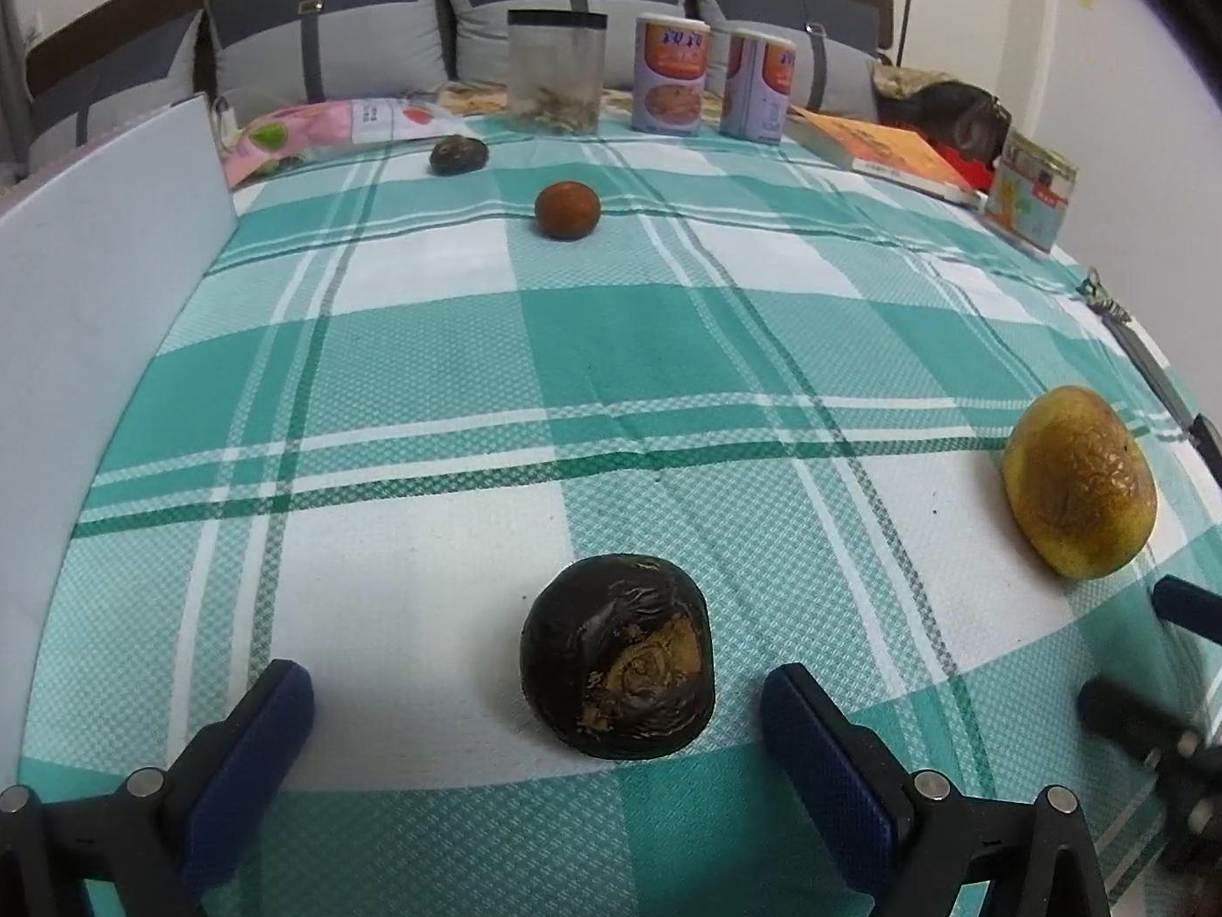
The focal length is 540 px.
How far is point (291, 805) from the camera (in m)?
0.10
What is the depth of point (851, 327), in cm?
19.9
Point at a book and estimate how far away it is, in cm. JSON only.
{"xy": [887, 152], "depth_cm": 38.6}
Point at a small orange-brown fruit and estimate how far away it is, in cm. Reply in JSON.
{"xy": [568, 211], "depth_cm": 22.7}
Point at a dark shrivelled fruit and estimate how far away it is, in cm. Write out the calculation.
Pixel: (615, 654)
Edge pixels: (520, 664), (712, 650)
Apparent span = sqrt((712 - 520)**2 + (664 - 650)**2) = 193 px
Physical span ~ 3.6 cm
Distance = focal length * physical span / apparent span = 540 * 3.6 / 193 = 10.1 cm
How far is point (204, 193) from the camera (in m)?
0.23
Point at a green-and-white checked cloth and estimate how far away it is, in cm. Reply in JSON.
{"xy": [450, 353], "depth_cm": 18.3}
